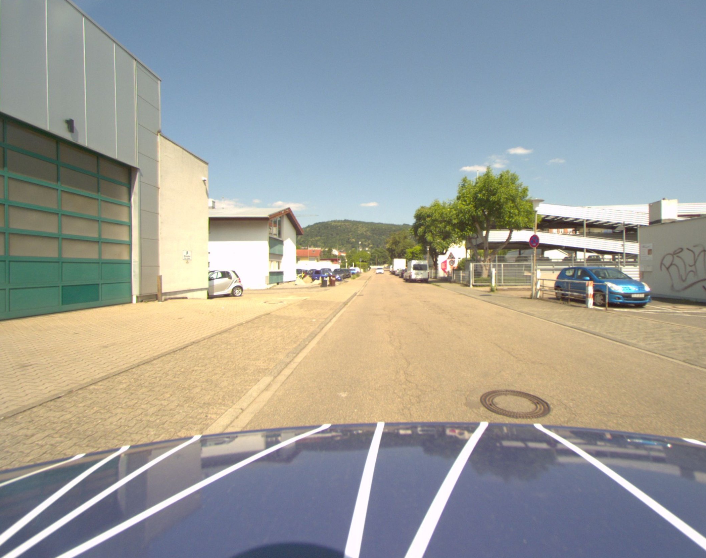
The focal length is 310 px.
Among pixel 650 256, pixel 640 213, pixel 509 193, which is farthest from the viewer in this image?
pixel 640 213

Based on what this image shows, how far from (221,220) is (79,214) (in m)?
13.6

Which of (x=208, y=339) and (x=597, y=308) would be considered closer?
(x=208, y=339)

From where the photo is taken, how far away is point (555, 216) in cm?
2983

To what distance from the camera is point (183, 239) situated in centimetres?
1386

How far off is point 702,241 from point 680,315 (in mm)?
4305

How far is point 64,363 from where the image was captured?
5.42m

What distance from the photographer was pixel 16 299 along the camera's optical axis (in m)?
8.18

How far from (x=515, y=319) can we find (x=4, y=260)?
1356 cm

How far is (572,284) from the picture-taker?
10.6 m

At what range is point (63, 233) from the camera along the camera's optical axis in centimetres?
928

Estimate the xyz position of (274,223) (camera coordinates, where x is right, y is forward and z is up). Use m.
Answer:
(-6.18, 25.33, 4.47)

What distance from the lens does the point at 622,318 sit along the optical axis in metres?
8.34

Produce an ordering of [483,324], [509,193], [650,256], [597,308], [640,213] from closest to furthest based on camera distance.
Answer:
[483,324] → [597,308] → [650,256] → [509,193] → [640,213]

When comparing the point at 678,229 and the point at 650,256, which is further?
the point at 650,256

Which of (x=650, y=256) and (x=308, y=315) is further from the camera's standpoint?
(x=650, y=256)

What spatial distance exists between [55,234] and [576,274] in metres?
17.1

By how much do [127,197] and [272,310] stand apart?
6.25 metres

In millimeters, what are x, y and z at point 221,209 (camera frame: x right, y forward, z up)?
(-11360, 28034, 6177)

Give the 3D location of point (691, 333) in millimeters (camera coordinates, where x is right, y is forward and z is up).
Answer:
(7892, 6412, -1266)

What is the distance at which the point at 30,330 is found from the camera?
770cm

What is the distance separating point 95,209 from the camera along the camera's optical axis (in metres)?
10.1

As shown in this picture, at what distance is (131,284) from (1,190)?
4.27 meters
